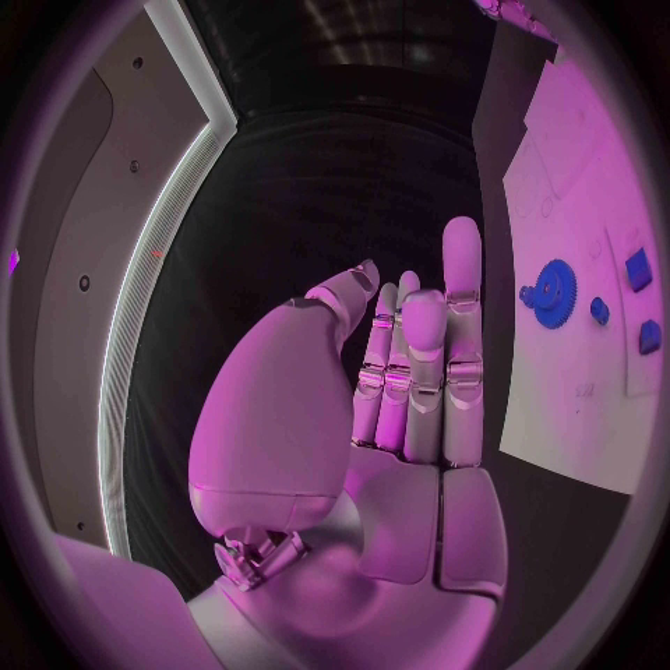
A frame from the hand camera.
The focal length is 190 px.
What depth would a depth sensor at the camera report for pixel [317, 239]? Answer: 64.7 cm
How far is pixel [346, 212] from where the picture was taken? Answer: 63.3 cm
Estimate the true distance between pixel [289, 221] and pixel [279, 169]. Answer: 33.2 cm
What's the distance from my viewpoint to pixel [289, 221]? Answer: 70.4 cm
For this image, determine the depth of pixel [247, 253]. Answer: 73.8 cm
